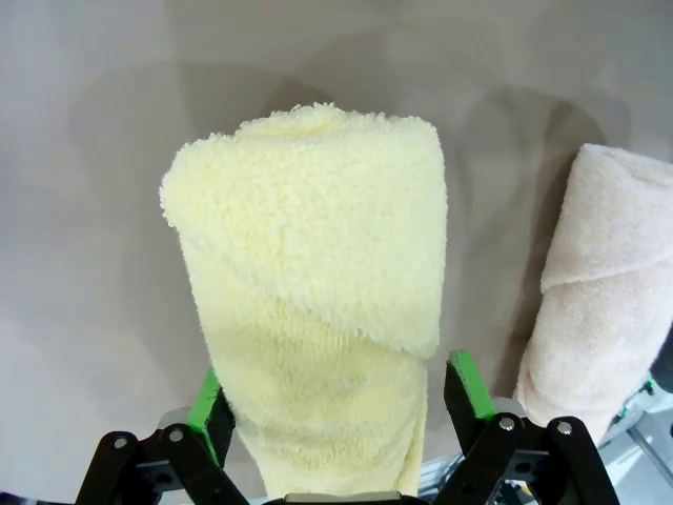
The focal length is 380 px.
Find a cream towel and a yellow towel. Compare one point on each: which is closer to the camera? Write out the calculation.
Cream towel: at (606, 310), depth ≈ 13.9 cm
Yellow towel: at (307, 215), depth ≈ 8.0 cm
Compare the depths: 8.0 < 13.9
Closer to the camera: yellow towel
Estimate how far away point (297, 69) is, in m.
0.13
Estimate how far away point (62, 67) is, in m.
0.10
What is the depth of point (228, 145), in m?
0.08
